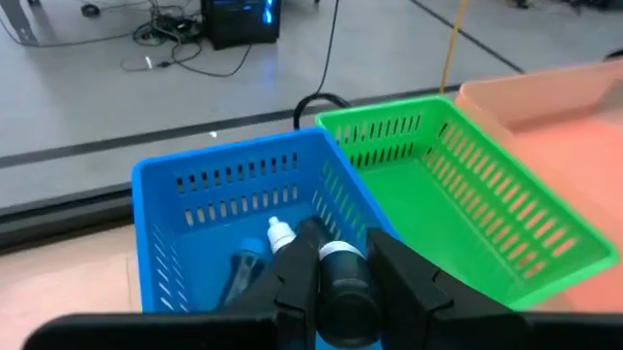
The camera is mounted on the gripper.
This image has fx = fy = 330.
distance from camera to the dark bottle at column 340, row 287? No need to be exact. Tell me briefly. The range from the camera to the dark bottle at column 340, row 287 is 8 cm.
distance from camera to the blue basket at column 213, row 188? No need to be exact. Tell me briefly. The range from the camera to the blue basket at column 213, row 188 is 20 cm.
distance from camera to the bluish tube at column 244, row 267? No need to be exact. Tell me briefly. The range from the camera to the bluish tube at column 244, row 267 is 18 cm.
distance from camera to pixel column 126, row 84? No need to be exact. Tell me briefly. The range from the camera to pixel column 126, row 84 is 174 cm.
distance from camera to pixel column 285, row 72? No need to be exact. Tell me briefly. The range from the camera to pixel column 285, row 72 is 199 cm.
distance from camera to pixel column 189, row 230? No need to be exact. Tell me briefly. The range from the camera to pixel column 189, row 230 is 21 cm.
